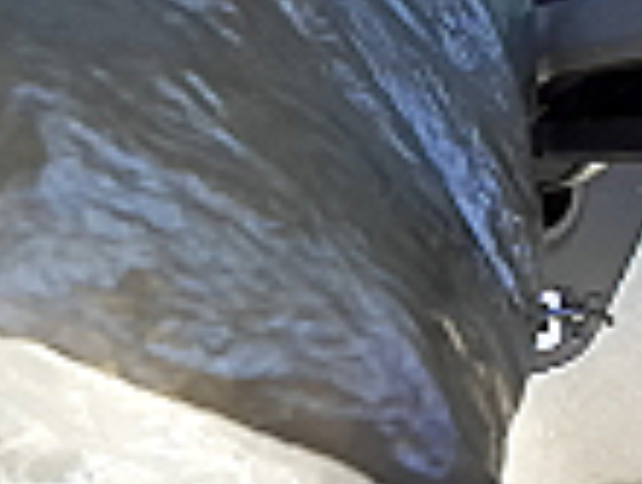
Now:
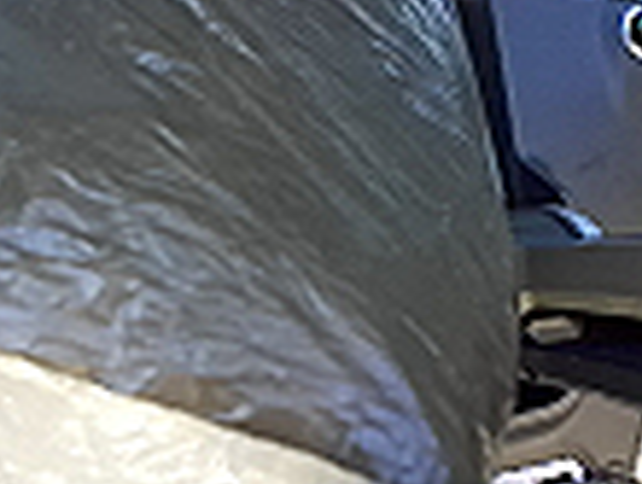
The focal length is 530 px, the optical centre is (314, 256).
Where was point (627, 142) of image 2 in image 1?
out of view
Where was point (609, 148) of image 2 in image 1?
out of view
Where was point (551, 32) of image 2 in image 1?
out of view
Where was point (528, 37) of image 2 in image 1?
out of view
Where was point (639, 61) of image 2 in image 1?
out of view
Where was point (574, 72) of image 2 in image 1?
out of view
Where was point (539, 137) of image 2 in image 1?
out of view
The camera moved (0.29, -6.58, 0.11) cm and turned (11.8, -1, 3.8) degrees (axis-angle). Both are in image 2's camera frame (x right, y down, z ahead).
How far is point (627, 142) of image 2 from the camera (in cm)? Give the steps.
In image 1: out of view, so can't triangulate
Depth ≈ 53.9 cm
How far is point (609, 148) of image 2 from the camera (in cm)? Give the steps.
In image 1: out of view, so can't triangulate
Depth ≈ 53.2 cm
